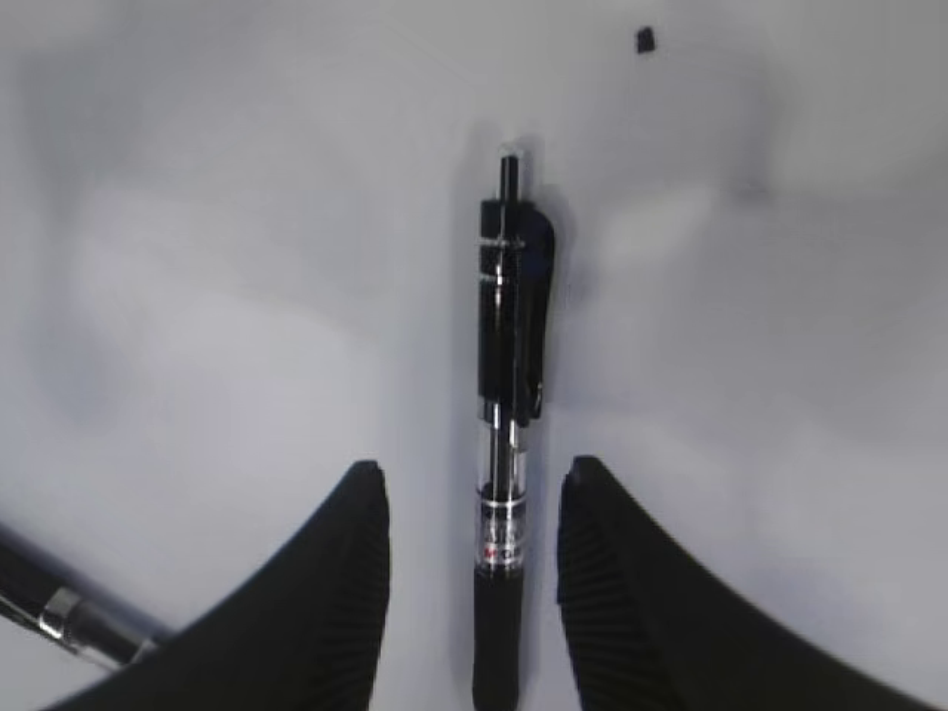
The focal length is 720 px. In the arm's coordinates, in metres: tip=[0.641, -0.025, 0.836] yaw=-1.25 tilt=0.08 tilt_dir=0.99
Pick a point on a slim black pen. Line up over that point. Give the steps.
Slim black pen: pixel (37, 600)
Going straight down, the gripper lands at: (475, 383)
Error right in the image ≈ -0.104 m
Error up in the image ≈ -0.055 m
Image right, in the arm's axes = (cos(yaw), sin(yaw)) = (cos(-1.25), sin(-1.25)) = (0.315, -0.949)
Image up, in the arm's axes = (-sin(yaw), cos(yaw)) = (0.949, 0.315)
Move = error right * image right + error up * image up = -0.104 * (0.315, -0.949) + (-0.055) * (0.949, 0.315) = (-0.085, 0.081) m
New position = tip + move = (0.641, -0.025) + (-0.085, 0.081) = (0.556, 0.056) m
Length of the move = sqrt((-0.085)^2 + 0.081^2) = 0.117 m
Lined up before moving (within 0.02 m)? 0.117 >= 0.02, so no
